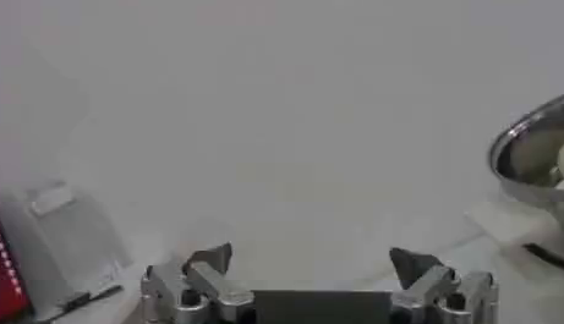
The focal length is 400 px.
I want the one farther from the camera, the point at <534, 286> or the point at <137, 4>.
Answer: The point at <137, 4>
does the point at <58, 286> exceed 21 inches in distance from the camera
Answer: Yes
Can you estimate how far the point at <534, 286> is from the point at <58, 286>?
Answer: 30.8 inches
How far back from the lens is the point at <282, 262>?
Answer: 28.7 inches
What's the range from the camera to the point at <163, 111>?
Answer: 26.8 inches
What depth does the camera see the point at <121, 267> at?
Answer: 29.0 inches
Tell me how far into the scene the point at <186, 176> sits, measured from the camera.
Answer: 27.8 inches
